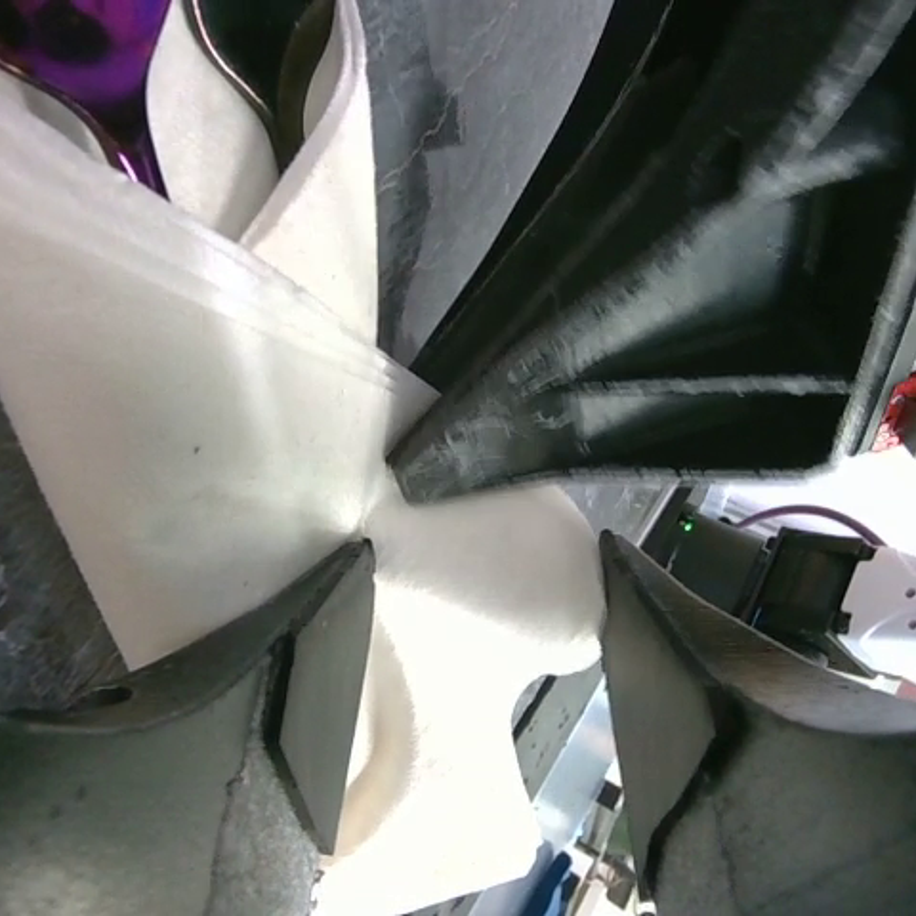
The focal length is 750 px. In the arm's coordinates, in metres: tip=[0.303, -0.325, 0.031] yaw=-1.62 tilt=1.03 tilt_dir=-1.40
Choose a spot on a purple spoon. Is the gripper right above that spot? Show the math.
Purple spoon: pixel (84, 52)
Where the gripper would land: (479, 554)
Gap right in the image ≈ -0.039 m
Gap up in the image ≈ 0.094 m
Image right, in the arm's axes = (cos(yaw), sin(yaw)) = (cos(-1.62), sin(-1.62)) = (-0.049, -0.999)
Image up, in the arm's axes = (-sin(yaw), cos(yaw)) = (0.999, -0.049)
Move = gap right · image right + gap up · image up = -0.039 · (-0.049, -0.999) + 0.094 · (0.999, -0.049) = (0.096, 0.034) m
Goal = tip + move = (0.303, -0.325) + (0.096, 0.034) = (0.399, -0.291) m
Length of the move = √(0.096² + 0.034²) = 0.102 m
Lined up (within 0.02 m)? 0.102 ≥ 0.02, so no
